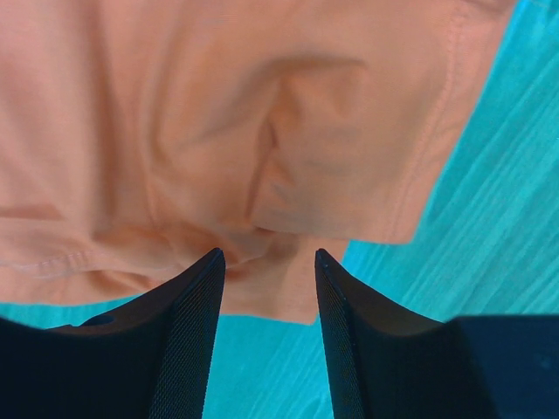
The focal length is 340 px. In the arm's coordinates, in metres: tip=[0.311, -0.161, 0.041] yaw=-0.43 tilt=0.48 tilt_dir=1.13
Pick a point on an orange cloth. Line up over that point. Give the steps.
Orange cloth: at (266, 131)
Going straight down, the gripper lands at: (269, 240)
Offset right in the image ≈ 0.000 m
Offset up in the image ≈ 0.048 m
Image right, in the arm's axes = (cos(yaw), sin(yaw)) = (cos(-0.43), sin(-0.43)) = (0.909, -0.417)
Image up, in the arm's axes = (-sin(yaw), cos(yaw)) = (0.417, 0.909)
Move = offset right × image right + offset up × image up = 0.000 × (0.909, -0.417) + 0.048 × (0.417, 0.909) = (0.020, 0.044) m
New position = tip + move = (0.311, -0.161) + (0.020, 0.044) = (0.331, -0.117) m
Distance to move = √(0.020² + 0.044²) = 0.048 m
Lined up before the move (within 0.02 m)? 0.048 ≥ 0.02, so no
